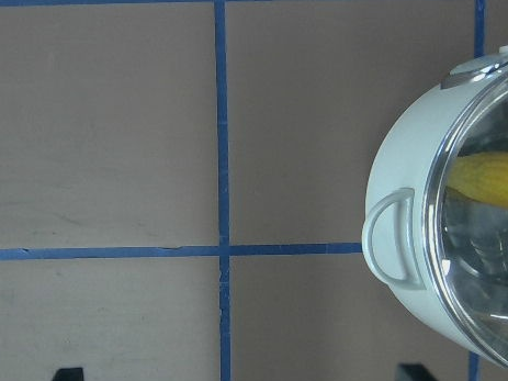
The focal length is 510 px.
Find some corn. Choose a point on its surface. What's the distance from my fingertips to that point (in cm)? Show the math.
Where the fingertips would meet: pixel (235, 377), depth: about 16.0 cm
Corn: pixel (506, 181), depth: about 38.8 cm
Forward = object depth - fingertip depth = 38.8 - 16.0 = 22.8 cm
Right of the fingertips: about 22.5 cm
Down from the fingertips: about -6.7 cm
Straight-line distance = sqrt(forward^2 + right^2 + down^2) = sqrt(22.8^2 + 22.5^2 + (-6.7)^2) = 32.7 cm
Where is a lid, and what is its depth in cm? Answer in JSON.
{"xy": [484, 201], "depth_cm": 40.4}
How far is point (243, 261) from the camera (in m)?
0.483
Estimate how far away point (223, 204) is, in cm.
48.0
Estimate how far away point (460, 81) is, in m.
0.382
